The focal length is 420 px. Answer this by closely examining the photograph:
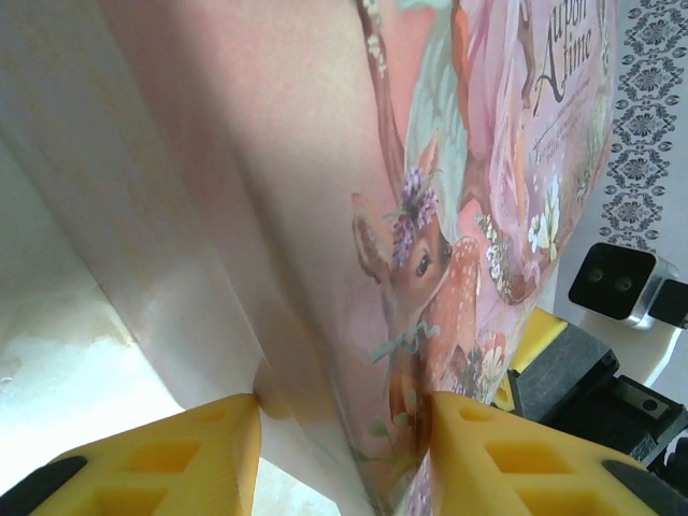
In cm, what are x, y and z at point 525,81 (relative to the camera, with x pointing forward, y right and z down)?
(11.7, 5.3, -5.0)

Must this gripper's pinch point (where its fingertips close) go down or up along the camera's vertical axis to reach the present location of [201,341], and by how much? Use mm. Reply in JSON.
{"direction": "up", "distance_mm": 17}

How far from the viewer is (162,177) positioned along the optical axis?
0.199 ft

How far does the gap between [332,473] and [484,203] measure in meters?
0.071

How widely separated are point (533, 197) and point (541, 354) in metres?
0.086

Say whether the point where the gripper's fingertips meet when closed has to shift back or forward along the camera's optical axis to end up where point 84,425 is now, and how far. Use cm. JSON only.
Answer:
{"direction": "forward", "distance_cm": 2.3}

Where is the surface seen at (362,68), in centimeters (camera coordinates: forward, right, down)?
(6.1, 0.4, -2.8)

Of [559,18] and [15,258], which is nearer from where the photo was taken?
[15,258]

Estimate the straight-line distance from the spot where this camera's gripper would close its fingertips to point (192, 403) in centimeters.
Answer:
5.5

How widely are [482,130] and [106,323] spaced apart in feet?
0.365

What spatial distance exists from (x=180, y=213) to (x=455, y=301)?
62 millimetres

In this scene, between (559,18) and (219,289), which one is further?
(559,18)

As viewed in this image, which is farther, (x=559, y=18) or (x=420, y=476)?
(x=559, y=18)

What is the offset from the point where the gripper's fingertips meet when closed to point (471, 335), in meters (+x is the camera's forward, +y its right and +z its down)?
(0.014, 0.034, -0.015)

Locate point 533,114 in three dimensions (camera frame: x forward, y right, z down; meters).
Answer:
(0.128, 0.060, -0.045)

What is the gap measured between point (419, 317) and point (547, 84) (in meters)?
0.100

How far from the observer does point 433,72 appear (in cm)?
7.6

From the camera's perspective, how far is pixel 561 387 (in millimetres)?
202

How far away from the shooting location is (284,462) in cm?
10.1

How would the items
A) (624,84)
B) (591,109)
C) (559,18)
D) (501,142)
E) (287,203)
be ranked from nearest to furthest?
1. (287,203)
2. (501,142)
3. (559,18)
4. (591,109)
5. (624,84)

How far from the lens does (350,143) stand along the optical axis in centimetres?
6.1

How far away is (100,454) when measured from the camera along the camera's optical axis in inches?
2.56

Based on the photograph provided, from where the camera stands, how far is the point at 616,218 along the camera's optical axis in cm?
60.2

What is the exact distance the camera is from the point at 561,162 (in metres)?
0.160

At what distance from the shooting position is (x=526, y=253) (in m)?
0.139

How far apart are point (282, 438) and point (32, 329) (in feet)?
0.225

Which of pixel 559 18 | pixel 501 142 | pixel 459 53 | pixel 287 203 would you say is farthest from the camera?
pixel 559 18
